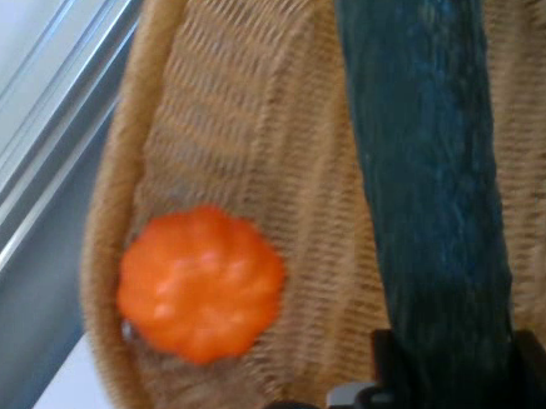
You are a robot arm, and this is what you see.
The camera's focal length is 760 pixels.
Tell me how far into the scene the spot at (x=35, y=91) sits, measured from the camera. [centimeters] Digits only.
52.7
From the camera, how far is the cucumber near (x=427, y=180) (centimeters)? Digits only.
15.4
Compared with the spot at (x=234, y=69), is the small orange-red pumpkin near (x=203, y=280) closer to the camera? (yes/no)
Yes.
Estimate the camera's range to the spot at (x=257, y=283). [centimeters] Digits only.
37.3
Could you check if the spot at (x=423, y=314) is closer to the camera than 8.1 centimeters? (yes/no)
No.
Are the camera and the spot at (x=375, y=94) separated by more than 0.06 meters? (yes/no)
Yes.
